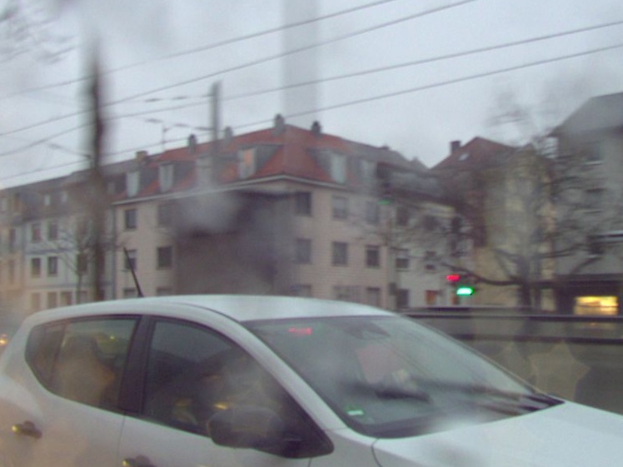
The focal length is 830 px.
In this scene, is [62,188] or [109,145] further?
[62,188]

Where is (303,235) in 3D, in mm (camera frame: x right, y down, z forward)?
(-69, 27, 7124)

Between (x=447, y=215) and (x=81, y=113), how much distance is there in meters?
23.8

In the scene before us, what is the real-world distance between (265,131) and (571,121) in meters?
44.2

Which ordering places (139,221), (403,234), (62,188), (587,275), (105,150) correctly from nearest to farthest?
(105,150)
(403,234)
(587,275)
(139,221)
(62,188)

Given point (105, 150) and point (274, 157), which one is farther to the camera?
point (274, 157)

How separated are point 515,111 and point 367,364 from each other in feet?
46.9

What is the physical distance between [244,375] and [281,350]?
68cm

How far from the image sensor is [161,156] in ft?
228

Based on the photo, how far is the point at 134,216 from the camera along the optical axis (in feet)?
220

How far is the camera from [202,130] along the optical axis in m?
26.5

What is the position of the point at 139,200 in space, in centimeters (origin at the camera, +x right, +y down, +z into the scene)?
(-1302, -239, 6310)

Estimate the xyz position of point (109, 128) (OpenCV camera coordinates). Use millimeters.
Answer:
(-2479, -1241, 10294)

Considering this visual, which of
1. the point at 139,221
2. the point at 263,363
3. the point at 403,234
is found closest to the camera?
the point at 263,363

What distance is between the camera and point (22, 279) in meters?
75.3

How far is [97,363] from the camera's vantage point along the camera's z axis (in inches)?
163

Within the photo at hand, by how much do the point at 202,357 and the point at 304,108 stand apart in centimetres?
362

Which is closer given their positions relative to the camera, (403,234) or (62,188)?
(403,234)

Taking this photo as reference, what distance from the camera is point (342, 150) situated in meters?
63.4

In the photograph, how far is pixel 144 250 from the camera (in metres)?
62.8

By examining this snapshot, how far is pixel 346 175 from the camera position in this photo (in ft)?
196

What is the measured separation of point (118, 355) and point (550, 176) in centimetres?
3850

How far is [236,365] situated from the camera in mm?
4592
